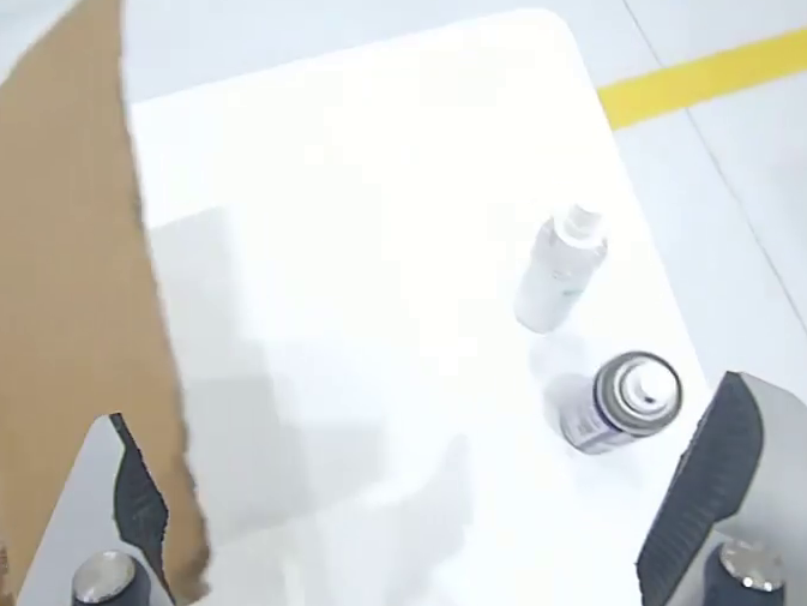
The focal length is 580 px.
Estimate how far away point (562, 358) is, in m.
0.39
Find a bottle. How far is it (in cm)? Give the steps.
Location: (562, 267)
Edge pixels: (530, 254), (589, 283)
Span in the image = sqrt((589 - 530)^2 + (283 - 254)^2) = 66 px
Real span ≈ 3.7 cm
Depth = focal length * real span / span in the image = 580 * 3.7 / 66 = 32.5 cm
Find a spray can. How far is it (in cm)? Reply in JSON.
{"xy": [621, 401], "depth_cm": 28.8}
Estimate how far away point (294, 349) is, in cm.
39.3
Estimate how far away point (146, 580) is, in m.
0.08
